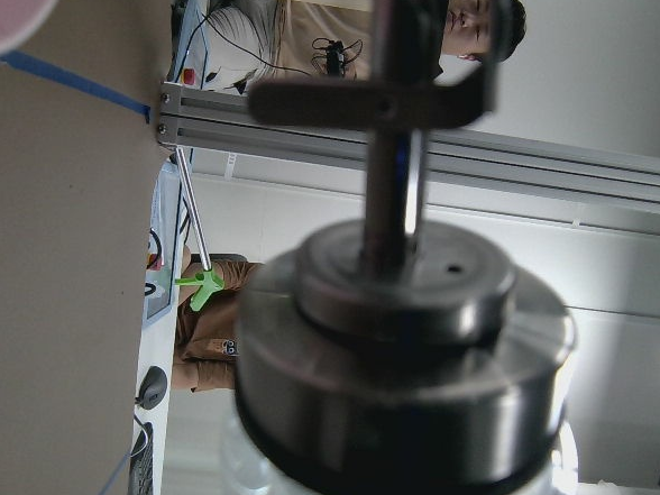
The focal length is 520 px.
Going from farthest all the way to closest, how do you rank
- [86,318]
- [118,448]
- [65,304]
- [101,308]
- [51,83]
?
1. [118,448]
2. [101,308]
3. [86,318]
4. [65,304]
5. [51,83]

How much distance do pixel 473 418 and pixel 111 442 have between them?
52.8 centimetres

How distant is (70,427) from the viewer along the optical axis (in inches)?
17.14

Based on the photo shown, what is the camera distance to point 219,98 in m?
0.554

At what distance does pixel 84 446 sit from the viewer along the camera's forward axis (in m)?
0.475

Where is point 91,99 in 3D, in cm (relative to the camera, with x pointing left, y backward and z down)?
(18.2, -39.5, -11.3)

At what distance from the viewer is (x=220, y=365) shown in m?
1.802

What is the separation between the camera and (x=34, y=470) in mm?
375

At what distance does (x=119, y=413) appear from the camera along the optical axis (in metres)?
0.572

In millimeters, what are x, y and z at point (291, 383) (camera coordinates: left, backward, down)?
(11, -147, 39)

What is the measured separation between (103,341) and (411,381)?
16.85 inches

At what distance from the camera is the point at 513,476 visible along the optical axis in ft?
0.497

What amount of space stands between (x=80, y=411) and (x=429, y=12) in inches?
17.61

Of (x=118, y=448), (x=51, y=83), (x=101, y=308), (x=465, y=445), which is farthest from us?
(x=118, y=448)

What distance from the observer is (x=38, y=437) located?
0.377 metres

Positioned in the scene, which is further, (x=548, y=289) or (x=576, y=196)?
(x=576, y=196)

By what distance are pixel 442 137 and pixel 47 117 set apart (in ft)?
1.290

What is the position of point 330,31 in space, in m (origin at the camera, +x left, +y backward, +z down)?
(-0.002, -1.606, -0.664)

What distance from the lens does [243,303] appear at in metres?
0.179

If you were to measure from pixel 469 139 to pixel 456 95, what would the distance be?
1.484 feet

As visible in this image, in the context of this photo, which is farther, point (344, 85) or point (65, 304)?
point (65, 304)

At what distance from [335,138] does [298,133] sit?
0.134 feet

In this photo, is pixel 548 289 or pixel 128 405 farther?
pixel 128 405
